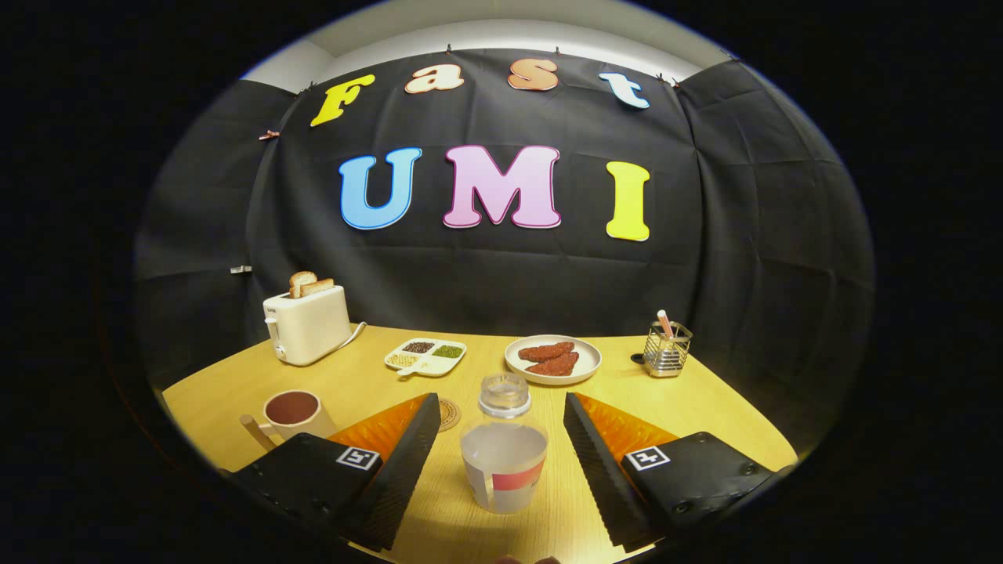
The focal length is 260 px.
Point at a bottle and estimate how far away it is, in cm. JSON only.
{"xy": [503, 439], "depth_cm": 13.8}
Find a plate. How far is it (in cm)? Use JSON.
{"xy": [590, 357], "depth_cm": 48.1}
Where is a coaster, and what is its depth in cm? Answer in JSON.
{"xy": [447, 408], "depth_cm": 32.3}
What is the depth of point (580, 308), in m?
0.78
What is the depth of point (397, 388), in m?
0.38
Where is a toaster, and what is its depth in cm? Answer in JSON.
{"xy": [304, 319], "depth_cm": 41.5}
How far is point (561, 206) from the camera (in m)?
0.72
